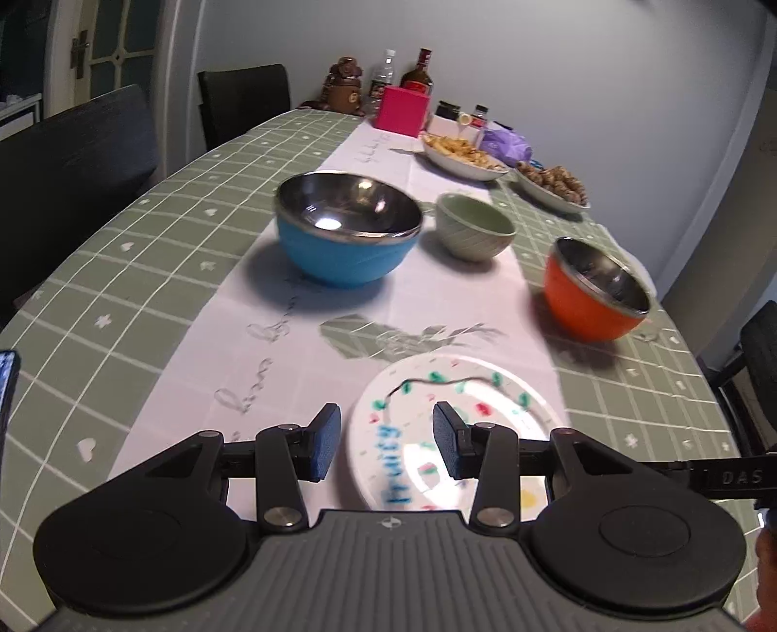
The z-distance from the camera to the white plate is 0.229 m.
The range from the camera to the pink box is 0.801 m.
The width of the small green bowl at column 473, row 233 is 0.087 m.
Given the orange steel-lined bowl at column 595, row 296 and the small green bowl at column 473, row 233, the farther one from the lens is the small green bowl.
